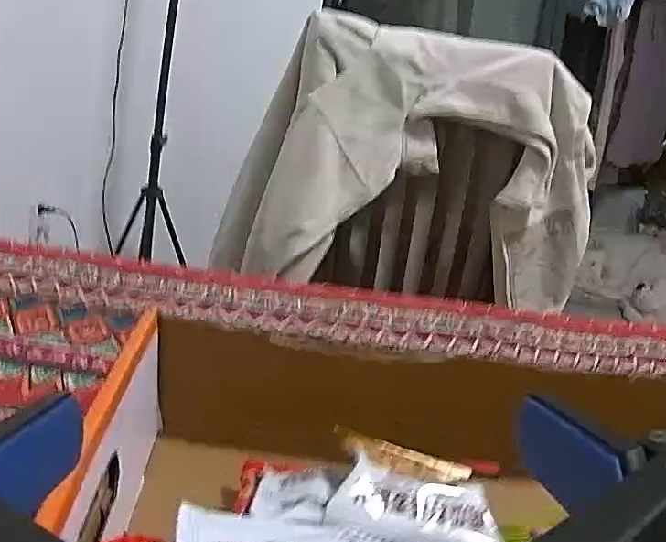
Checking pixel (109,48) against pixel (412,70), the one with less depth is pixel (412,70).
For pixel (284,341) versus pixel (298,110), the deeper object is pixel (298,110).
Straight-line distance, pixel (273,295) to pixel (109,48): one hundred twenty-two centimetres.
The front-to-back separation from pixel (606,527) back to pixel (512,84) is ninety-seven centimetres.
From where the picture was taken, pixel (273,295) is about fifty-three centimetres away.
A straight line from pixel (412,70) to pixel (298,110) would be nineteen centimetres long.
